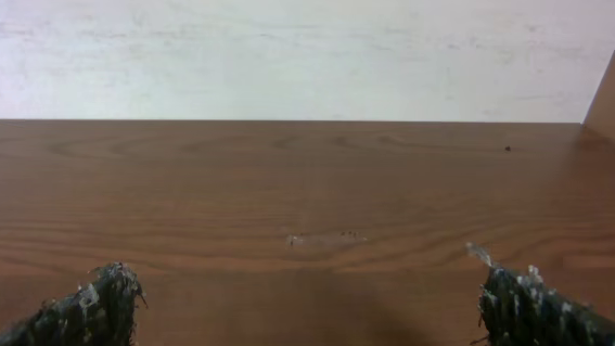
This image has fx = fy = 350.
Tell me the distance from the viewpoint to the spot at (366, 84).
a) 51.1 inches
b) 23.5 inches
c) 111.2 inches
b) 23.5 inches
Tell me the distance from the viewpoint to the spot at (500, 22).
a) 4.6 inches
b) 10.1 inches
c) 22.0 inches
c) 22.0 inches
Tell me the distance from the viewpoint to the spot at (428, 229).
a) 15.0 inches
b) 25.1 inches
a) 15.0 inches
